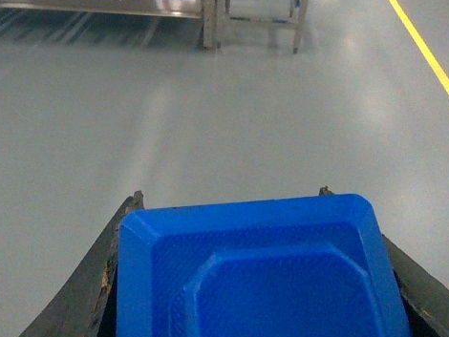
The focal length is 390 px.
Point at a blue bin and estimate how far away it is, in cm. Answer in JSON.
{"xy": [289, 269], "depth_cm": 6.2}
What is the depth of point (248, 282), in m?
0.061
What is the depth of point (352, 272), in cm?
6.2
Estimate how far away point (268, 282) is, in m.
0.061
